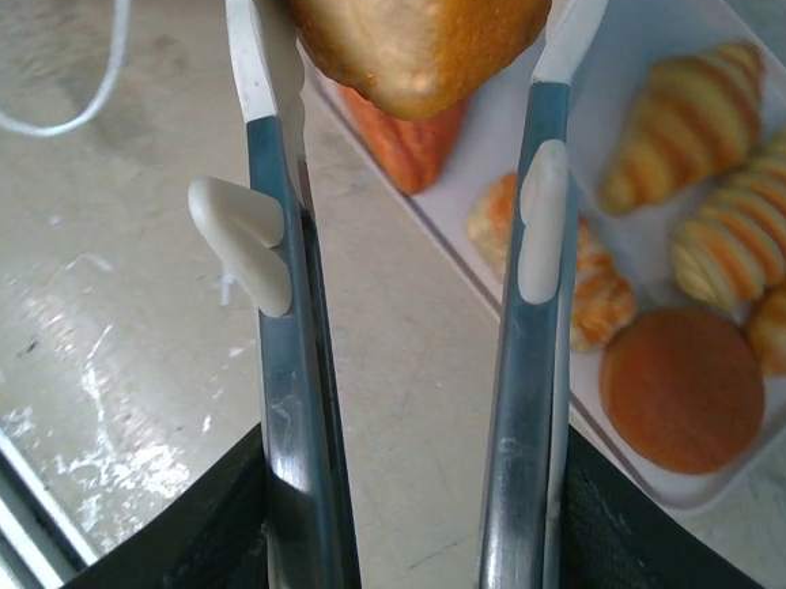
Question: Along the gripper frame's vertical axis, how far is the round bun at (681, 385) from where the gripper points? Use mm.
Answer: down by 123 millimeters

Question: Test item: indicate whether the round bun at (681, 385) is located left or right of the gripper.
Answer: right

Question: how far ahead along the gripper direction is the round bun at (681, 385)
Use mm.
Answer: 158 millimeters

